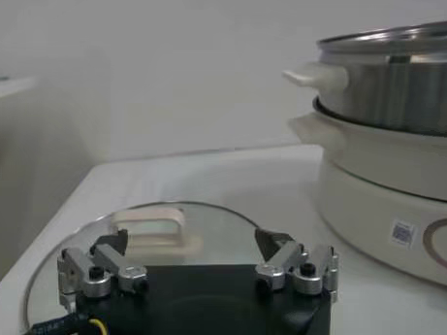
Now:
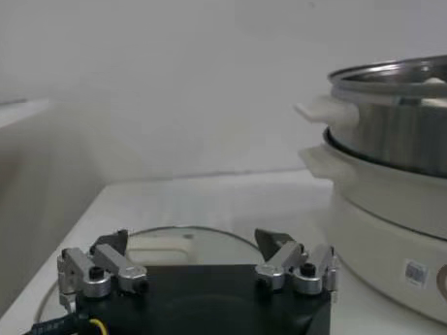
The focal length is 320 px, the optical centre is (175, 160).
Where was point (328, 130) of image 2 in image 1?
[317, 99]
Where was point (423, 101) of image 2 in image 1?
[413, 58]
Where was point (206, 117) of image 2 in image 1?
[194, 93]
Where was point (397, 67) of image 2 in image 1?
[385, 36]
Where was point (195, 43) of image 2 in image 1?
[182, 16]
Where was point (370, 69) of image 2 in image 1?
[359, 38]
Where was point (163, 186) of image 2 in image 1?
[152, 165]
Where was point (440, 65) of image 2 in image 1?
[428, 32]
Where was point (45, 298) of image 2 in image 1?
[34, 274]
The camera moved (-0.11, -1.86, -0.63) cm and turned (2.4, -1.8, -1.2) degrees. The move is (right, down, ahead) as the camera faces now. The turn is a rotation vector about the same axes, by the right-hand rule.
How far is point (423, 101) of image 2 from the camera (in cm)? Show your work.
Match in image 1: (413, 58)
Lens distortion: small
Corrected for the turn = (413, 58) rotated by (-2.4, 1.8, 1.2) degrees = (428, 75)
Disparity in y = 75 - 101 = -26 px
Pixels from centre = 75 - 160 = -85 px
Depth = (focal length * move down - pixels from centre * move ahead) / disparity = (320 * (-1.86) - (-85) * (-0.63)) / (-26) = (-595.2 - 53.55) / (-26) = -648.75 / (-26) = 25.0 cm
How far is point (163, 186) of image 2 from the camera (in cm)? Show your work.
Match in image 1: (152, 165)
Lens distortion: small
Corrected for the turn = (152, 165) rotated by (-2.4, 1.8, 1.2) degrees = (162, 178)
Disparity in y = 178 - 186 = -8 px, too small to triangulate
Estimated depth ~ 67.4 cm
